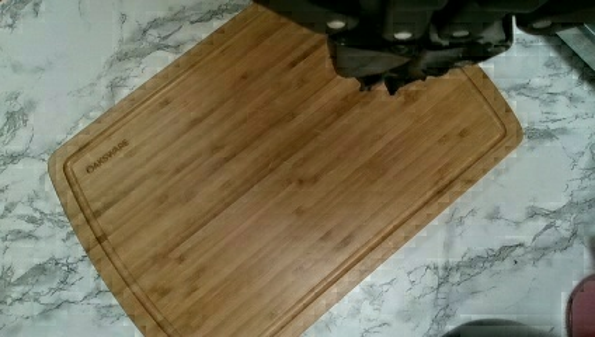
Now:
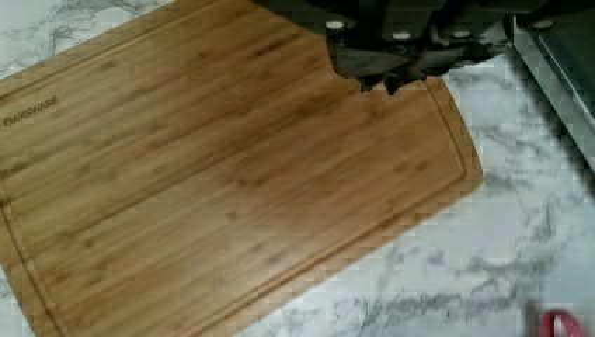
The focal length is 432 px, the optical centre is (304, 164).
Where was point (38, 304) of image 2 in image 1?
[149, 319]
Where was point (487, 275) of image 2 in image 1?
[545, 220]
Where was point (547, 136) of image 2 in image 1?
[578, 83]
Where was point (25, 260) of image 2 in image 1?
[130, 284]
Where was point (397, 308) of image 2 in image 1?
[466, 265]
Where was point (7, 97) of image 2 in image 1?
[85, 148]
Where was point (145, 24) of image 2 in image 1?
[190, 58]
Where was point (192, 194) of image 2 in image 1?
[260, 199]
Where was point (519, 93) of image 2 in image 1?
[541, 47]
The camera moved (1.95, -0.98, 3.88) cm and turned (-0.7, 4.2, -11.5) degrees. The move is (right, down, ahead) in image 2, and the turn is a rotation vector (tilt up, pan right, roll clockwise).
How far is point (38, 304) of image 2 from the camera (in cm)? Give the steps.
In image 1: (149, 319)
Lens distortion: small
With the camera's turn undone = (149, 319) rotated by (0.7, -4.2, 11.5) degrees = (85, 280)
Parallax in x = 85 − 38 = 47 px
Pixels from centre = 85 − 304 = -219 px
Depth = (focal length × move right − pixels from centre × move ahead) / parallax = (432 × 1.95 − (-219) × 3.88) / 47 = (842.4 − (-849.72)) / 47 = 1692.12 / 47 = 36.0 cm
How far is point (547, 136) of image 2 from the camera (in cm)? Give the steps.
In image 1: (578, 83)
Lens distortion: small
With the camera's turn undone = (578, 83) rotated by (0.7, -4.2, 11.5) degrees = (547, 132)
Parallax in y = 132 − 136 = -4 px, too small to triangulate
Depth by eye ≈ 44.6 cm
